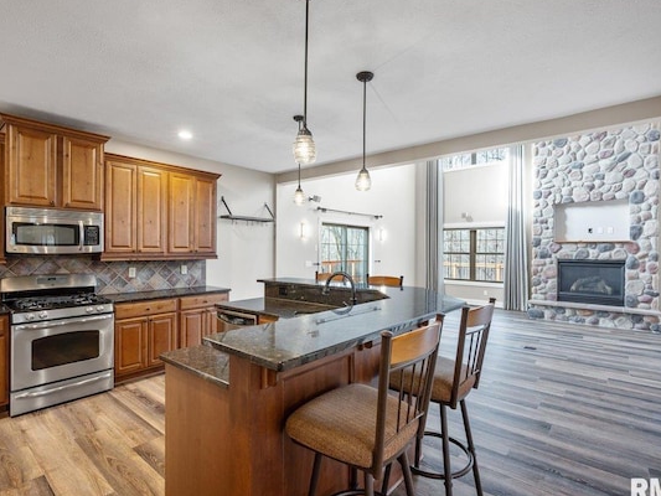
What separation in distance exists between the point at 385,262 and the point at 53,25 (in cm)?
742

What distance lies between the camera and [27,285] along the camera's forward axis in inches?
142

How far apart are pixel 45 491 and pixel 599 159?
8.83 meters

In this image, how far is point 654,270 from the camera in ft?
21.0

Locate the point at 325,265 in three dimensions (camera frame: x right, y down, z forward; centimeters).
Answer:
(-9, 35, 713)

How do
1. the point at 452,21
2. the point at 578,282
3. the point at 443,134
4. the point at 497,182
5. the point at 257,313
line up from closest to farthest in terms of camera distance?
1. the point at 452,21
2. the point at 257,313
3. the point at 443,134
4. the point at 578,282
5. the point at 497,182

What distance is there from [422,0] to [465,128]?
7.02 feet

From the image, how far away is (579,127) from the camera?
338 cm

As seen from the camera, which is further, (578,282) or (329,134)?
(578,282)

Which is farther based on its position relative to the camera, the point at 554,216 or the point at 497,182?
the point at 497,182

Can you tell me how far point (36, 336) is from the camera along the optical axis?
3.20 meters

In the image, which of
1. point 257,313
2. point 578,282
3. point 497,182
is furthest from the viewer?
point 497,182

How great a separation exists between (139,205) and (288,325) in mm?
3128

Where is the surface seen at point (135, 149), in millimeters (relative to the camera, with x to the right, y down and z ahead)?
(-2321, -1177, 4407)

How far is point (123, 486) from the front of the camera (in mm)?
2223

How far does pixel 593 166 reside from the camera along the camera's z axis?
274 inches

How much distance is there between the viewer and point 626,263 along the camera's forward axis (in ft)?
21.8

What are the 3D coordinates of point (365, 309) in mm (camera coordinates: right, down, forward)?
(220, 386, 2301)

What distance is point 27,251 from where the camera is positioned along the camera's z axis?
3.33 m

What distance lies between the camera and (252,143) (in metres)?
4.39

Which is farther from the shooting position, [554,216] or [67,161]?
[554,216]

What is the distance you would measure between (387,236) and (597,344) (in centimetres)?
457

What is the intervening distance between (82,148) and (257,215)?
2559mm
